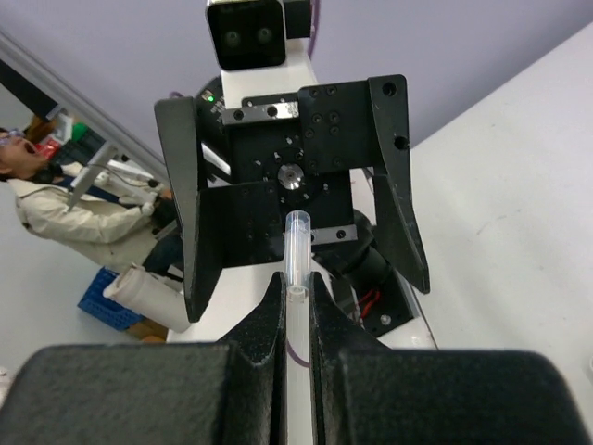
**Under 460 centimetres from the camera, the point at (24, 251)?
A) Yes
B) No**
A

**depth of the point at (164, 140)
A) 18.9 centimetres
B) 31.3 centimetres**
A

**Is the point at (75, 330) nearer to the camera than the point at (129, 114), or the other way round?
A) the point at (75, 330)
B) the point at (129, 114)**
B

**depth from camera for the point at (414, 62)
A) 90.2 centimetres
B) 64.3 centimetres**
B

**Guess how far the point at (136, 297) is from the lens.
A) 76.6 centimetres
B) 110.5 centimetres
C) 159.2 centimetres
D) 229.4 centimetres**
A

